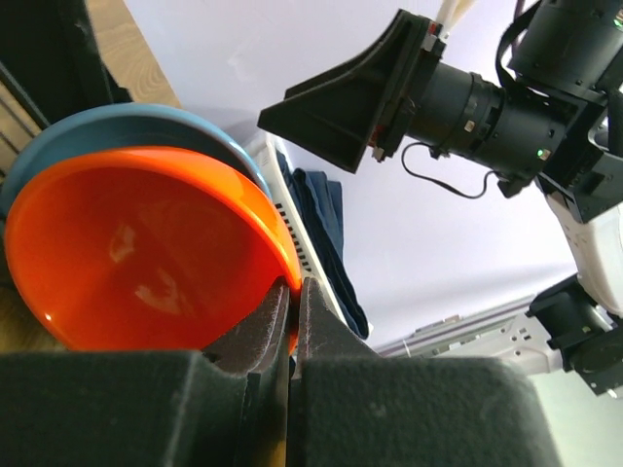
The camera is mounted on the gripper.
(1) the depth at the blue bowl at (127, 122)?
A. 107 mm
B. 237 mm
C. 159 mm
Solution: C
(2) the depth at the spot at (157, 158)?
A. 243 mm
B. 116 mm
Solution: B
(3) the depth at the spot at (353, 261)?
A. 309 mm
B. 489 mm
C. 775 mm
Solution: C
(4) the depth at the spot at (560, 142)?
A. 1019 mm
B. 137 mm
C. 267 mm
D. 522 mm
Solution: C
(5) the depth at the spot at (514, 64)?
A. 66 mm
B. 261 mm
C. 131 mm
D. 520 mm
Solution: B
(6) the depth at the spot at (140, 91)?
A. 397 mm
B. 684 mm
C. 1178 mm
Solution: A
